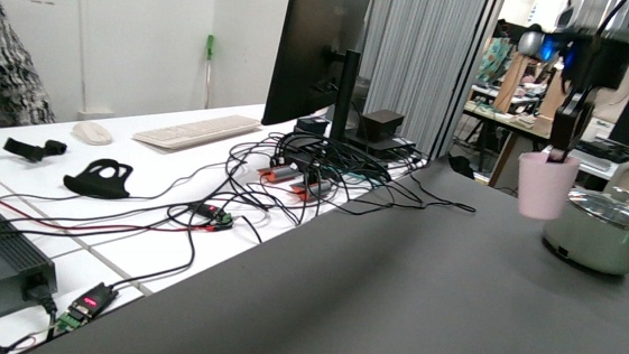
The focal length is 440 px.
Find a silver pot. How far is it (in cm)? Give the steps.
Position in the image: (604, 234)
Endpoints: (596, 268), (621, 201)
Apparent size = sqrt((621 - 596)**2 + (268 - 201)**2) = 72 px
Actual size ~ 18.3 cm
Distance = focal length * actual size / apparent size = 440 * 18.3 / 72 = 111.8 cm
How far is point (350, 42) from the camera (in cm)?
123.1
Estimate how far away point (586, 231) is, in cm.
104.3
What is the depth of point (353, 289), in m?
0.769
